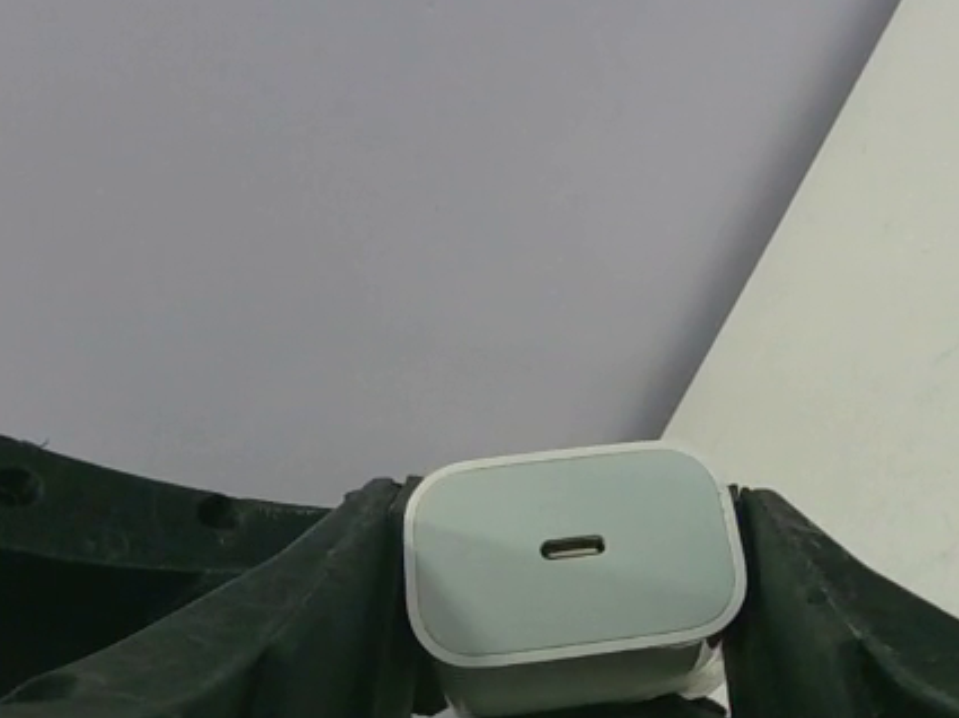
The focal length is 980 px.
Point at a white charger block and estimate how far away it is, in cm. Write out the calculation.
Location: (574, 552)
Opposite edges: (406, 595), (743, 559)
Size in the image = sqrt((743 - 406)**2 + (595 - 559)**2) = 339 px
True size ~ 4.2 cm
Depth = focal length * true size / size in the image = 980 * 4.2 / 339 = 12.1 cm
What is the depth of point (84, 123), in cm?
49.2
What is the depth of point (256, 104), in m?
0.530
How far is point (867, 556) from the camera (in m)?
0.517
